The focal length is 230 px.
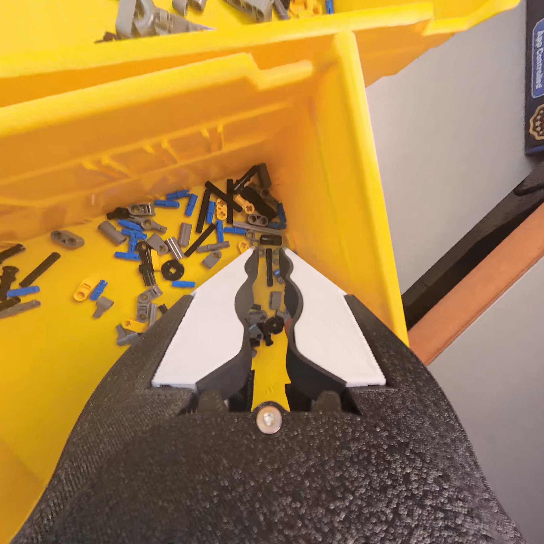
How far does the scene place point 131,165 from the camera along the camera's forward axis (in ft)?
0.330

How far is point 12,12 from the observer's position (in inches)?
4.87

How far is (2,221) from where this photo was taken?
0.112 m

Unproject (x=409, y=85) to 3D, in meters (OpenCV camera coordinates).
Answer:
(0.108, -0.147, 0.180)

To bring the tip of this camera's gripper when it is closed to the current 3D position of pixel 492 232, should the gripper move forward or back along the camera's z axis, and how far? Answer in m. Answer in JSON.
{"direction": "forward", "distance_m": 0.071}

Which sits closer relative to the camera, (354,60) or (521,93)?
(354,60)

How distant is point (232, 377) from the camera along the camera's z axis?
69mm

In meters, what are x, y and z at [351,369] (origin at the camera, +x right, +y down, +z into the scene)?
(0.023, 0.028, 0.067)

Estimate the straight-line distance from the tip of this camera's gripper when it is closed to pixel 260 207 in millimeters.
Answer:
40

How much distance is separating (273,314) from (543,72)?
0.296m

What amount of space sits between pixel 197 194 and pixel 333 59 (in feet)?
0.381

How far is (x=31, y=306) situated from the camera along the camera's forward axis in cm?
15.3

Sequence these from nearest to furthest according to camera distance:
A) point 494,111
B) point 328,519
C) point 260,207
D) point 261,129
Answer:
point 328,519 → point 261,129 → point 260,207 → point 494,111

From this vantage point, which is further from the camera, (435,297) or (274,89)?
(435,297)

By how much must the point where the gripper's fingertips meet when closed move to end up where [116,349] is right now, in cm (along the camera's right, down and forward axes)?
(-11.9, 7.3, 2.2)

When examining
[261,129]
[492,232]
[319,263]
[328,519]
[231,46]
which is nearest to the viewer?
[328,519]

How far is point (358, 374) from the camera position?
0.213ft

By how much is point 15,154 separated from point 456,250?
302 mm

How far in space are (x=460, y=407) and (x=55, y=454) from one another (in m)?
0.327

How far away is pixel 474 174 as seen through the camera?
0.687 ft

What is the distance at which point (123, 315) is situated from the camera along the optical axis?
6.70 inches

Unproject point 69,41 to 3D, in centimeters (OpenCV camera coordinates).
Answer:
(-11.6, -13.3, 13.1)

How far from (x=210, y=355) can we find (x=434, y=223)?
233mm

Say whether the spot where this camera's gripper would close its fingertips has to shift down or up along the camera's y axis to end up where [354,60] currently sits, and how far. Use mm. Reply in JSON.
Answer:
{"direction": "up", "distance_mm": 54}

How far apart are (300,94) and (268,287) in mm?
130

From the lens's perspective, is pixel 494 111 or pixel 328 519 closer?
pixel 328 519

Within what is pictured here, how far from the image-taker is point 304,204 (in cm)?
14.0
